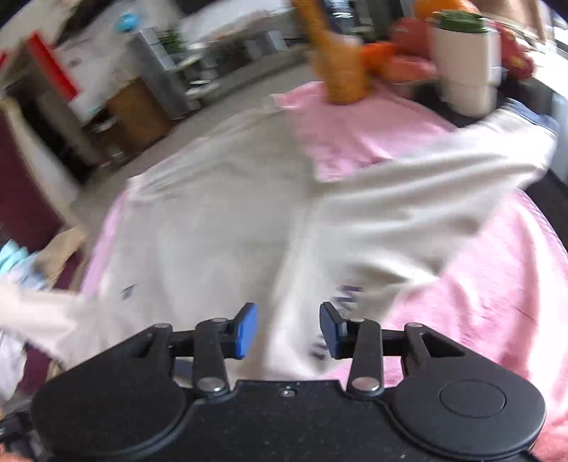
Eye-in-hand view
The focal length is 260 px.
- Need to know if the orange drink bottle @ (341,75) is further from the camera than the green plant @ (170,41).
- no
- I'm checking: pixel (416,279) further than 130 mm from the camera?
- yes
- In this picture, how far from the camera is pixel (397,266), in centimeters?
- approximately 21.4 cm
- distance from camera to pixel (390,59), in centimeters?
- approximately 33.7 cm
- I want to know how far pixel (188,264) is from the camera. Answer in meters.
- approximately 0.313 m
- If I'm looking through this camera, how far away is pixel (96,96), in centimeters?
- approximately 177.2 cm
